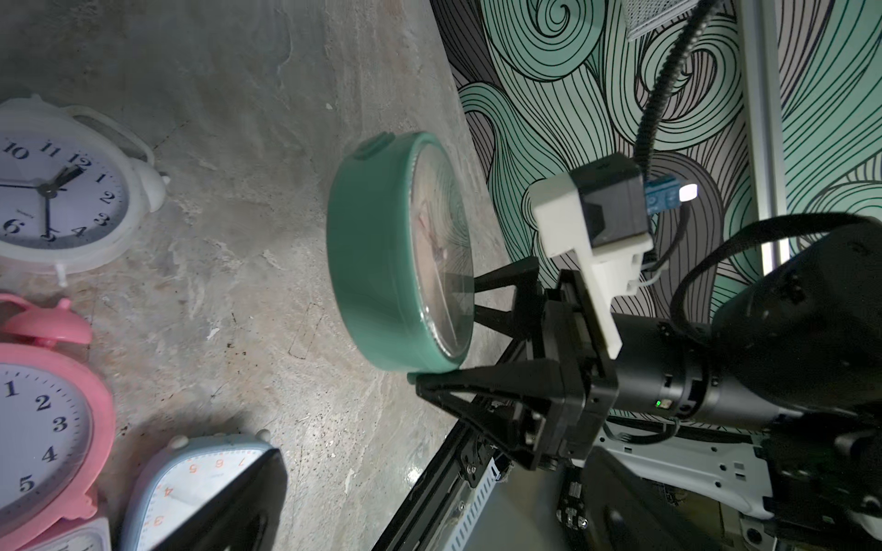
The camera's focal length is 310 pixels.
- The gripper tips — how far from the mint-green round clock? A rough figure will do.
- 3 inches.
